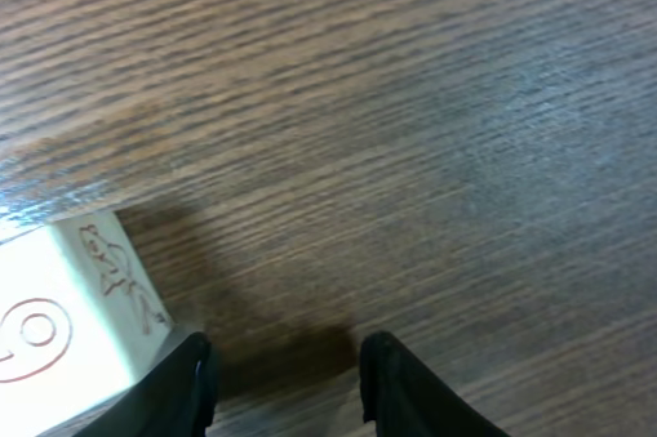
**How far is the white cube seen at [31, 328] from where the fingertips are?
[A] 52mm [B] 35mm [C] 24mm [D] 16mm**
A

